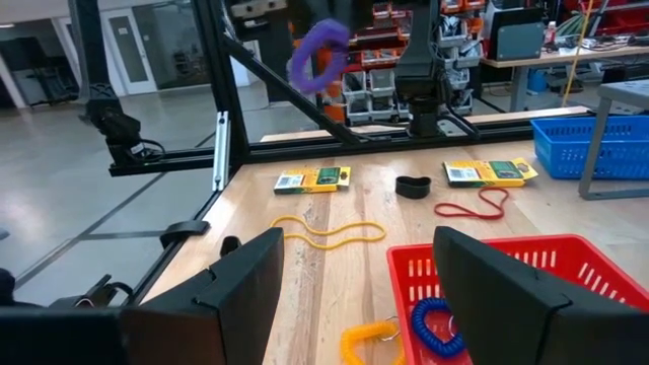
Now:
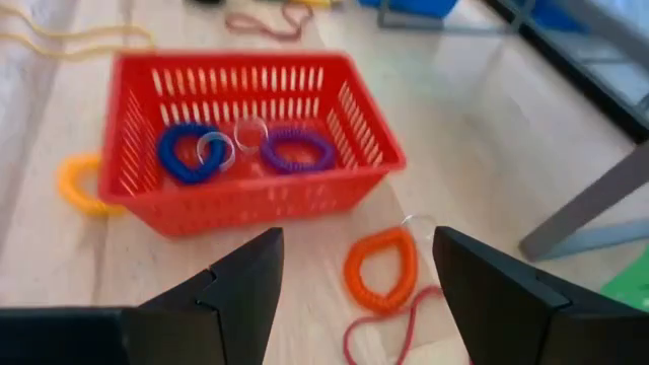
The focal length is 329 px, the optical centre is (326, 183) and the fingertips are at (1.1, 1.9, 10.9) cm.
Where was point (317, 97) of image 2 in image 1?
[552, 273]
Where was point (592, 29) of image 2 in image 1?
out of view
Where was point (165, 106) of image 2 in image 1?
[413, 286]
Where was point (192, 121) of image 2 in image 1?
[433, 297]
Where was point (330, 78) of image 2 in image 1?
[564, 257]
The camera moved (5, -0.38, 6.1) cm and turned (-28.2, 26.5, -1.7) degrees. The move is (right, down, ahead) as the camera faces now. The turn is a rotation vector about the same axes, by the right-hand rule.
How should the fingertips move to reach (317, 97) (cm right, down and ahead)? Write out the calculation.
In image 1: (552, 273)
Lens distortion: small
Without the rotation = (552, 273) rotated by (28.2, -26.5, 1.7) degrees = (369, 107)
Shift in x = 369 − 317 = 52 px
Pixels from centre = 369 − 326 = 43 px
Depth = (focal length × move right − pixels from centre × move ahead) ÷ shift = (329 × 5 − 43 × 6.1) ÷ 52 = (1645 − 262.3) ÷ 52 = 1382.7 ÷ 52 = 26.6 cm
Right of the camera = (x − centre x) × depth ÷ focal length = (317 − 326) × 26.6 ÷ 329 = -0.7 cm
Down from the camera = (y − centre y) × depth ÷ focal length = (97 − 183) × 26.6 ÷ 329 = -7.0 cm
Offset = (right, down, depth) − fingertips = (-0.7, -7.0, 26.6) − (1.1, 1.9, 10.9) = (-1.8, -8.9, 15.7) cm
Between the fingers? no
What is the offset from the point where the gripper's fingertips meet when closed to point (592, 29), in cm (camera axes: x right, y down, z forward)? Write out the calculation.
In image 1: out of view, so can't triangulate
Estimated depth ≈ 17.0 cm
Right of the camera ≈ 14.0 cm
Down from the camera ≈ -8.1 cm
Offset = (right, down, depth) − fingertips = (14.0, -8.1, 17.0) − (1.1, 1.9, 10.9) = (12.9, -10.0, 6.1) cm
Between the fingers? no
